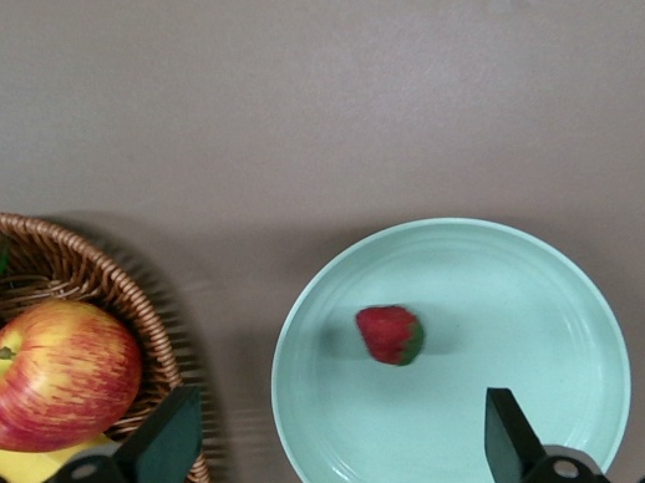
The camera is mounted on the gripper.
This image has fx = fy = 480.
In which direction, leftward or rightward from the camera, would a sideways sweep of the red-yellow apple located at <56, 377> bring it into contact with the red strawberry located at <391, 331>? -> Rightward
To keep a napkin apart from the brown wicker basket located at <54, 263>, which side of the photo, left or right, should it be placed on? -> Right
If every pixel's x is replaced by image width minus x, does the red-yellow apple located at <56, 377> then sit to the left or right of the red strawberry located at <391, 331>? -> Right
